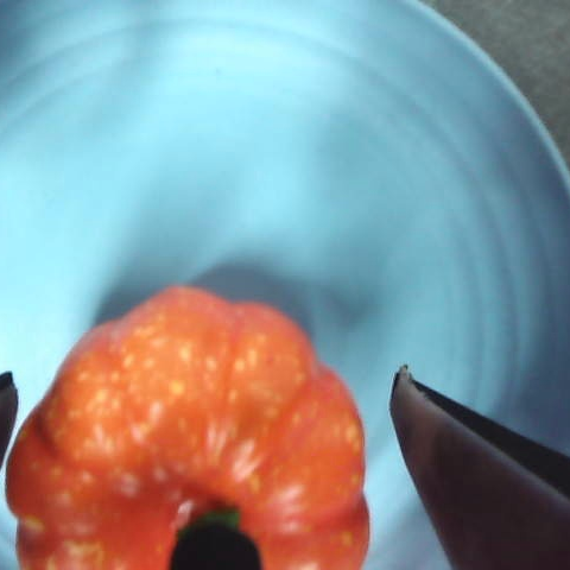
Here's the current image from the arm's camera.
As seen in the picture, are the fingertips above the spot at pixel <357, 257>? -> No.
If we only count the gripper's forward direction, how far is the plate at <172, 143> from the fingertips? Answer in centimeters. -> The forward offset of the plate at <172, 143> from the gripper's fingertips along the approach axis is 4.6cm.
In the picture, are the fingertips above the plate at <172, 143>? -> No.
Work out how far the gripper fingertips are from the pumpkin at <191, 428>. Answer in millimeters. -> From the fingertips, the distance to the pumpkin at <191, 428> comes to 32mm.
